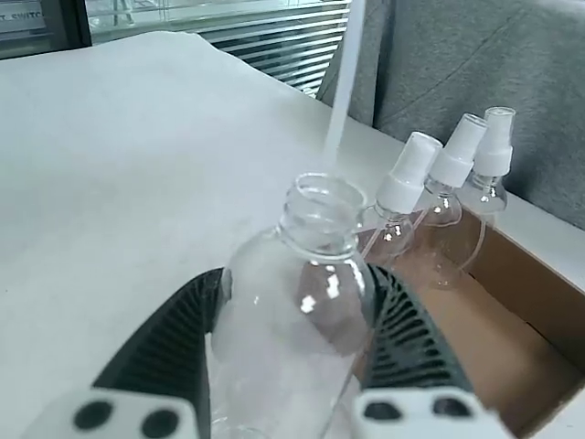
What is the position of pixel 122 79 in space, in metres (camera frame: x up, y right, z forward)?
(0.201, -0.256, 0.592)

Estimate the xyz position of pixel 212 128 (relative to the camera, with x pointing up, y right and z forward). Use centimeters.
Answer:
(11.5, -11.2, 52.0)

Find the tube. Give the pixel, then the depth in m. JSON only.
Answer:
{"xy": [343, 82], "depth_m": 0.564}

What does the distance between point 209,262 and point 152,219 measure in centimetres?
7.6

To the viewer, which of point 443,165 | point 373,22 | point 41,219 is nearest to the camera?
point 443,165

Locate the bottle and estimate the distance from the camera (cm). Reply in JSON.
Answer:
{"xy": [297, 303], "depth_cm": 11.3}

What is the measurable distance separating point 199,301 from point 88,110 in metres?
0.492

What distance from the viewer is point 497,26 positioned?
0.398 meters

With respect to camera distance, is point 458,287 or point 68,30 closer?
point 458,287

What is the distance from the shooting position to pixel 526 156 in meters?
0.451

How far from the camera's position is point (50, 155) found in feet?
1.407

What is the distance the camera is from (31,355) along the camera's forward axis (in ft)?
0.853

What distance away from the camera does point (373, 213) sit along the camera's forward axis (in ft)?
0.790

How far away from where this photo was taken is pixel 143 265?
0.330 metres

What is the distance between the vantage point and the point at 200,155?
46.9 cm

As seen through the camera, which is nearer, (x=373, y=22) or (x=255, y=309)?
(x=255, y=309)

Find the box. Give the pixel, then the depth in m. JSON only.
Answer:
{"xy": [521, 303], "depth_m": 0.325}

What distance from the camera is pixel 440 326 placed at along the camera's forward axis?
12.38 inches

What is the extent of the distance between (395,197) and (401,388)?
0.511ft

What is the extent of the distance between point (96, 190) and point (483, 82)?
407 millimetres
